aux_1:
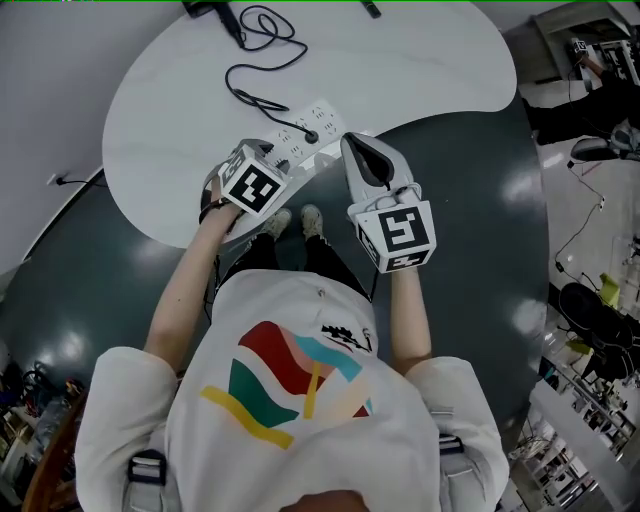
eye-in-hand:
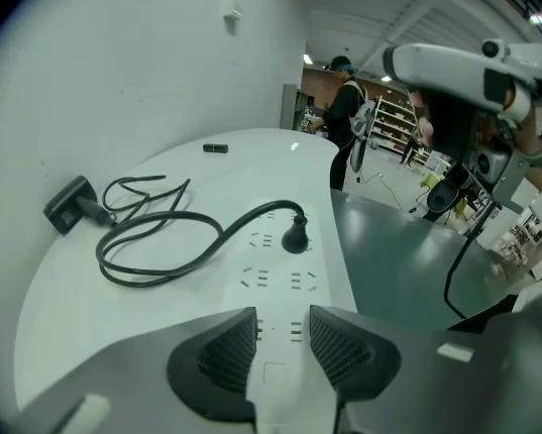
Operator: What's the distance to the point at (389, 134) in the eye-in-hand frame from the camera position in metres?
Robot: 3.555m
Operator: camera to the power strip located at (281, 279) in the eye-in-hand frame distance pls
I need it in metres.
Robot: 0.151m
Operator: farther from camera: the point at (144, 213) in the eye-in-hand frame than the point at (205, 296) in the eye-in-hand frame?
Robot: yep
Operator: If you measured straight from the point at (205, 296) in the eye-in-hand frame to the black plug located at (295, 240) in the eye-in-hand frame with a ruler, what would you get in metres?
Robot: 0.114m
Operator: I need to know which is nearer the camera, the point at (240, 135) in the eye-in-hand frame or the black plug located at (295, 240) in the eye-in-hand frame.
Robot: the black plug located at (295, 240) in the eye-in-hand frame
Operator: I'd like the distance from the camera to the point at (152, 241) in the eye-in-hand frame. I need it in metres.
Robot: 0.180m
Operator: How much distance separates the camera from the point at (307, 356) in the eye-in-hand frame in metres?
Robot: 0.095m
